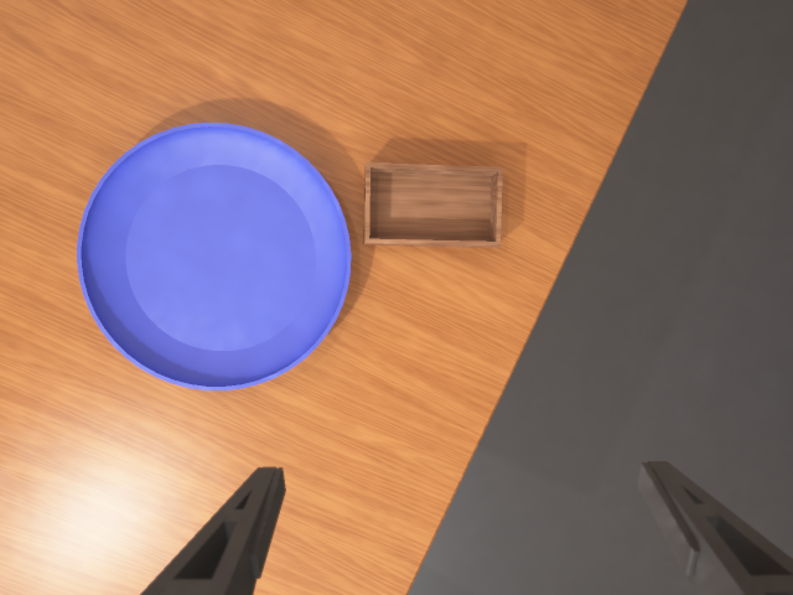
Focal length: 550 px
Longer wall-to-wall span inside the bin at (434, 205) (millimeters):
89
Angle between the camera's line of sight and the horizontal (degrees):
84
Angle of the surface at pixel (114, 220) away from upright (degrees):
65
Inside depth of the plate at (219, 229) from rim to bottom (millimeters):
16
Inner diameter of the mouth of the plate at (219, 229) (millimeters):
176
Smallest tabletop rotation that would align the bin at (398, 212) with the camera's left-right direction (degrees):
1
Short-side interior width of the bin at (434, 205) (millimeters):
49
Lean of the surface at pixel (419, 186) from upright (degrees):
90
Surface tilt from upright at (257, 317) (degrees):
90
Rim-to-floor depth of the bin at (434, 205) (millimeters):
18
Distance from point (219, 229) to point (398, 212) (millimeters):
127
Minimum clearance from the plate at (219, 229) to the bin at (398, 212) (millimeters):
10
